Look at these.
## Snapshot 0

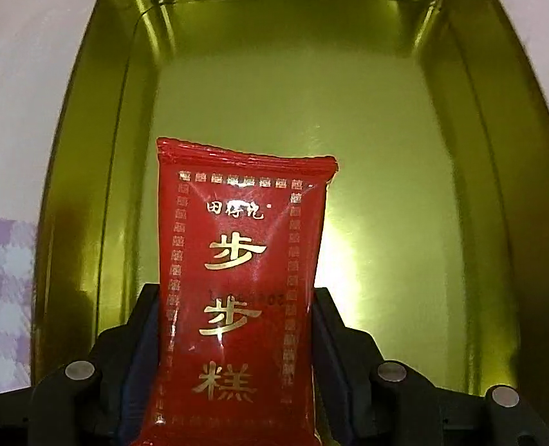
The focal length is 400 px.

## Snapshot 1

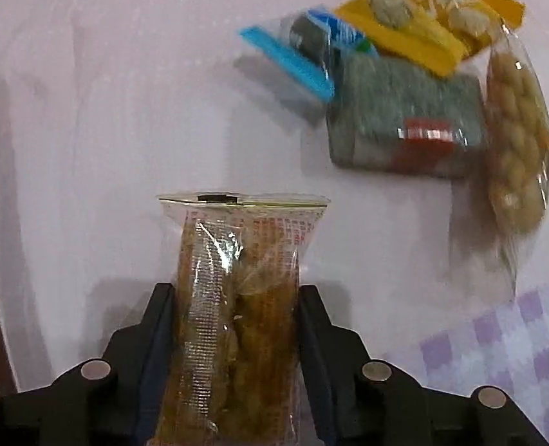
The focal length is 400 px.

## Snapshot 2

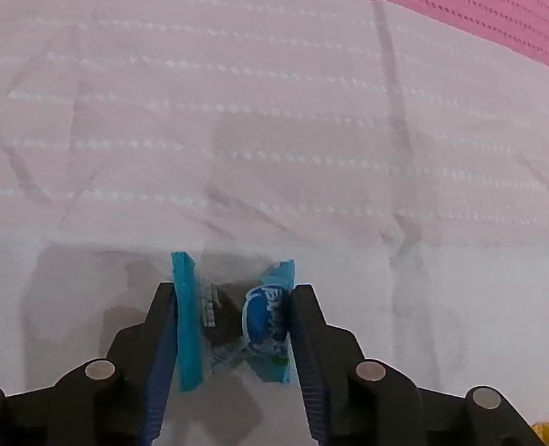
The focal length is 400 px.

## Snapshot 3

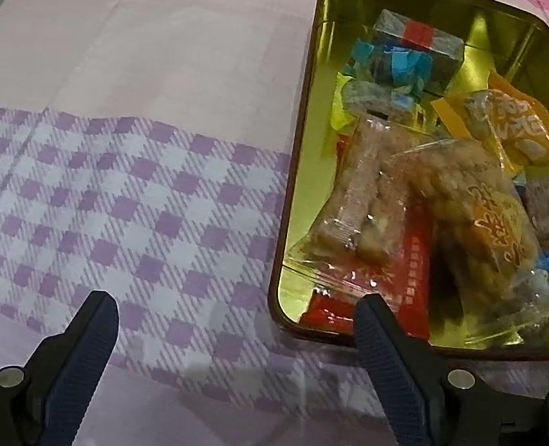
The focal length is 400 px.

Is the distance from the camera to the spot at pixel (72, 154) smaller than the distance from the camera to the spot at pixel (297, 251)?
No.
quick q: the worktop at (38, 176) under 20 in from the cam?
Yes.
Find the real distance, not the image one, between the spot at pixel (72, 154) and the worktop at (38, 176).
~1.0 in.
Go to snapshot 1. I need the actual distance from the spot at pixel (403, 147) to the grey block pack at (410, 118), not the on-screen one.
~0.4 in.
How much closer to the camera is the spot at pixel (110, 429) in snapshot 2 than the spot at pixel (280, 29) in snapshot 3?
7.7 in.
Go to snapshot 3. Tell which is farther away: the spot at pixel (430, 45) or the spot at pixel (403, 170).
The spot at pixel (430, 45).
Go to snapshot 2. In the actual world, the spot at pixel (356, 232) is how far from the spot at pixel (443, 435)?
~3.6 in.
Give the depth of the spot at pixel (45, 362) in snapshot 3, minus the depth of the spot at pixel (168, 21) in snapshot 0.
-4.2 in.
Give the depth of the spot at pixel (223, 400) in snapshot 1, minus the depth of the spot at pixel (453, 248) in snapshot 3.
-2.1 in.
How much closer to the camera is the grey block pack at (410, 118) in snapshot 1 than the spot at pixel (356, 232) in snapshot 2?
1.0 in.
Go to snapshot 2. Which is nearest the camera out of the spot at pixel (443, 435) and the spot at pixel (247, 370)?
The spot at pixel (443, 435).
